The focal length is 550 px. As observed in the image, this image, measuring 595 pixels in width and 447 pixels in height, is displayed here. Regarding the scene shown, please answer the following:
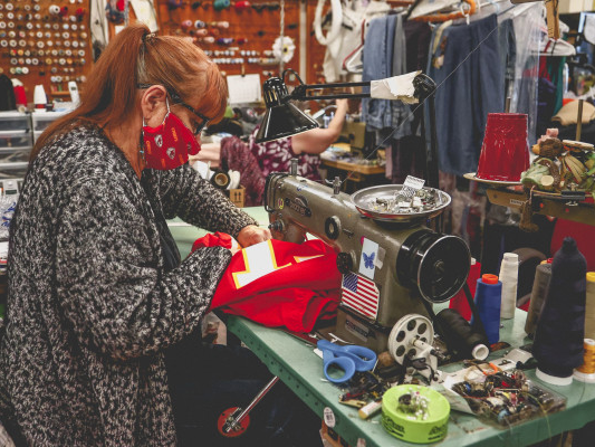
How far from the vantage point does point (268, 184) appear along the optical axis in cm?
185

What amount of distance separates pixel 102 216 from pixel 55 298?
0.85 ft

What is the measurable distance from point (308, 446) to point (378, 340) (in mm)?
709

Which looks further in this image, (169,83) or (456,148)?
(456,148)

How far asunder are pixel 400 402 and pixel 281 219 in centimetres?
86

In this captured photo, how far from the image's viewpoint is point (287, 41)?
6050mm

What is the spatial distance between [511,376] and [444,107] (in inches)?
106

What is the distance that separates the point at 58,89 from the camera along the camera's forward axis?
5304mm

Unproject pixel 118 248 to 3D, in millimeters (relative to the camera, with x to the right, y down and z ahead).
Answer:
(-401, 56, 1222)

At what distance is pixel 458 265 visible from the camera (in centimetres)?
127

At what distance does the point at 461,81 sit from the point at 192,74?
2527 mm

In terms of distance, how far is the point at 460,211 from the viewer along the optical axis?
3756 mm

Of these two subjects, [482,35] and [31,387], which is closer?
[31,387]

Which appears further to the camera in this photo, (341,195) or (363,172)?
(363,172)

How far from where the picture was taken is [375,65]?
4.05 m

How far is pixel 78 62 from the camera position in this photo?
5342 millimetres

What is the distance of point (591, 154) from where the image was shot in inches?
56.4

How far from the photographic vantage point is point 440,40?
139 inches

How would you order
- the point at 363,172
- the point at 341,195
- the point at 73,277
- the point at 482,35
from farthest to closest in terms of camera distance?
the point at 363,172
the point at 482,35
the point at 341,195
the point at 73,277

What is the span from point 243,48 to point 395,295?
529cm

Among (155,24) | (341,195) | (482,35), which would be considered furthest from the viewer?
(155,24)

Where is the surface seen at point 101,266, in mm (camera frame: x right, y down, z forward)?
(-429, 94, 1187)

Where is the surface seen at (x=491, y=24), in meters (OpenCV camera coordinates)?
(1.17, -1.20, 3.31)
